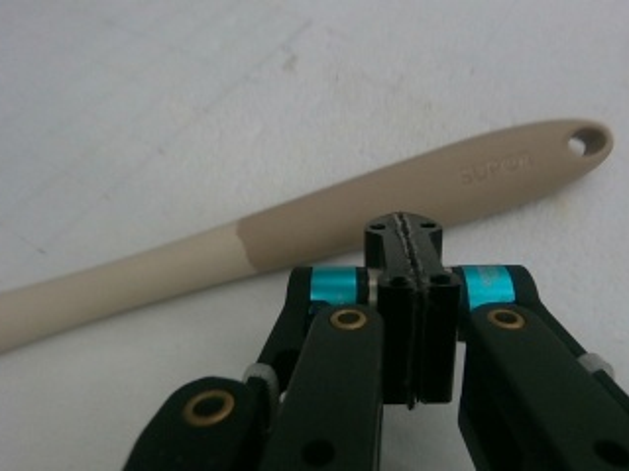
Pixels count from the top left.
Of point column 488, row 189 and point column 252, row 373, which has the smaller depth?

point column 252, row 373

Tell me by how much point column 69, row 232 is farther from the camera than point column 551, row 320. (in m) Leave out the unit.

0.069

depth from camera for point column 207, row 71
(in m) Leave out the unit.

0.180

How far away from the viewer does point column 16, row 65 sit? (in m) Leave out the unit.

0.189

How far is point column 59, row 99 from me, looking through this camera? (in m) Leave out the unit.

0.175

